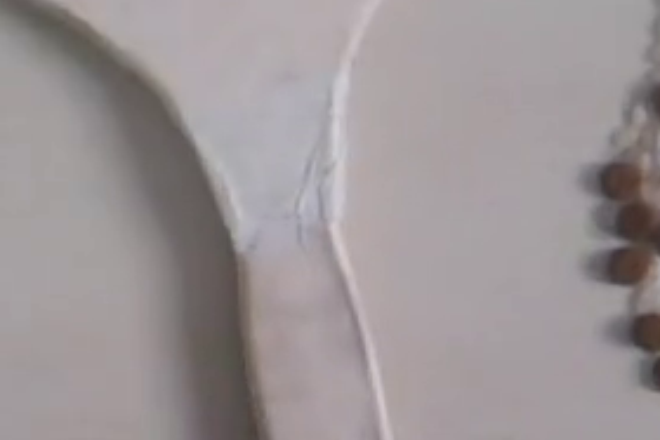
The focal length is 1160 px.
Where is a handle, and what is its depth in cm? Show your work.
Position in the image: (314, 375)
Endpoints: (260, 427), (382, 401)
Size in pixels = sqrt((382 - 260)^2 + (427 - 401)^2) = 125 px
Real size ≈ 2.5 cm
Depth = focal length * real size / size in pixels = 1160 * 2.5 / 125 = 23.2 cm
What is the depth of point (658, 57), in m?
0.228
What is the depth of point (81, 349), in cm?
23.7
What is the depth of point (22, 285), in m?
0.237
